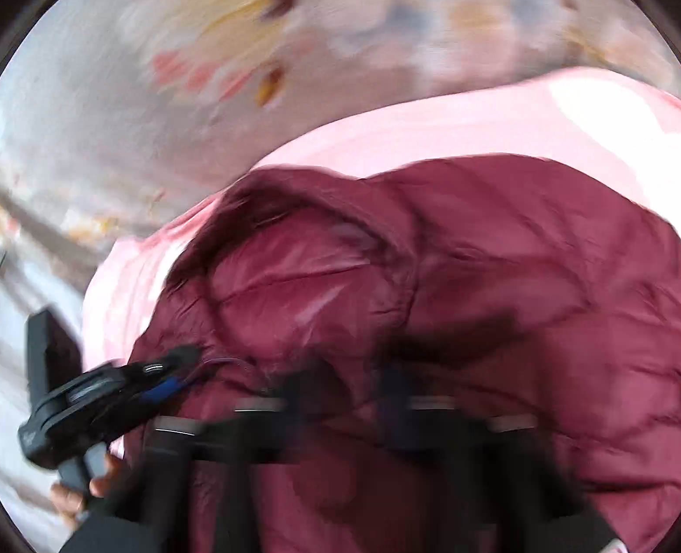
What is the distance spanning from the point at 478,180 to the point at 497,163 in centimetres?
1.8

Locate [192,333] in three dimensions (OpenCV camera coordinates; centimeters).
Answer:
(-13.2, 5.0, 21.3)

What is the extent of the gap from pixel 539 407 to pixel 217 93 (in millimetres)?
313

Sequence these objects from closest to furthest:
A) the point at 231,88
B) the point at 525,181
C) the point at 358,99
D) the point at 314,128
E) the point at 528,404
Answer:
the point at 528,404 < the point at 525,181 < the point at 231,88 < the point at 358,99 < the point at 314,128

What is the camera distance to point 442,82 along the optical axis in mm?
191

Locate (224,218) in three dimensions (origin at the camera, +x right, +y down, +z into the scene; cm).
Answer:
(-8.5, -4.3, 18.2)

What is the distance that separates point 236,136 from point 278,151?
51mm

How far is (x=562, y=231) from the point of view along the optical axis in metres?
0.085

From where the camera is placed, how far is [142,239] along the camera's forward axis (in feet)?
1.475

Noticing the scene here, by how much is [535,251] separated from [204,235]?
0.705 ft

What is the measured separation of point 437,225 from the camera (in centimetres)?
11.1

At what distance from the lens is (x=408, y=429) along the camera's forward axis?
65 millimetres

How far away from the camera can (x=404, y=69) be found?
0.604 feet

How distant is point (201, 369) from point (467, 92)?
32.9 cm

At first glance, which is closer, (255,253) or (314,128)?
(255,253)

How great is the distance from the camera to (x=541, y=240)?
9.0 cm

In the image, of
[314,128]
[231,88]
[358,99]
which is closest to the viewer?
[231,88]

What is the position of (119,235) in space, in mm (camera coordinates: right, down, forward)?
(-484, -95, 444)

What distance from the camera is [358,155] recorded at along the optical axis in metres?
0.206

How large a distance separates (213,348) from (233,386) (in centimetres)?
3.8

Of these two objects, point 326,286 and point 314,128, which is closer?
point 326,286

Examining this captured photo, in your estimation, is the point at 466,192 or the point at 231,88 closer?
the point at 466,192

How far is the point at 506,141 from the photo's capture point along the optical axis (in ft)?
0.488
